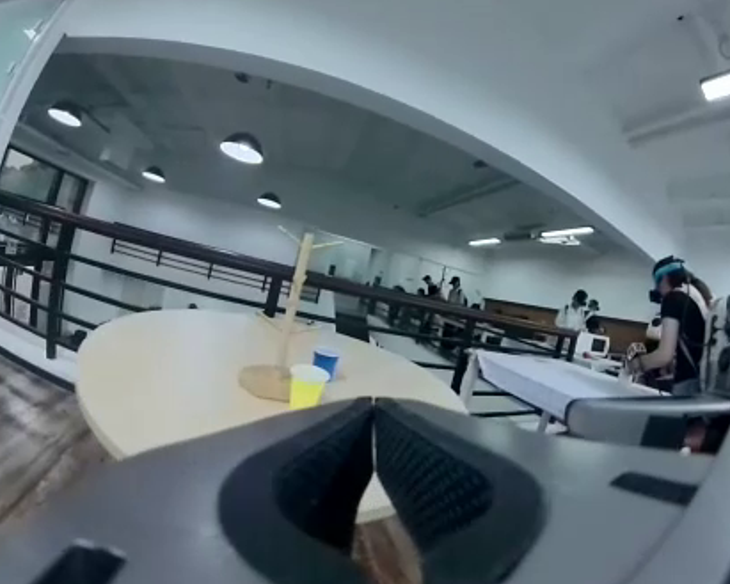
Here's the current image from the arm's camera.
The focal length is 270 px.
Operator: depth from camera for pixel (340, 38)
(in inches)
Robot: Close to 50.6 inches.
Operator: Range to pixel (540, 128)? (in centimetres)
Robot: 176.9 centimetres.
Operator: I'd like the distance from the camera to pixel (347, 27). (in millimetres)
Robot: Around 1285 millimetres.
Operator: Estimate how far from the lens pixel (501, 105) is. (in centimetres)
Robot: Estimated at 164.0 centimetres.
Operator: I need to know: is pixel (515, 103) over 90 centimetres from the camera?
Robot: yes
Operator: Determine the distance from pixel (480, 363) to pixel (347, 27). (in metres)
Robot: It comes to 2.267 metres.
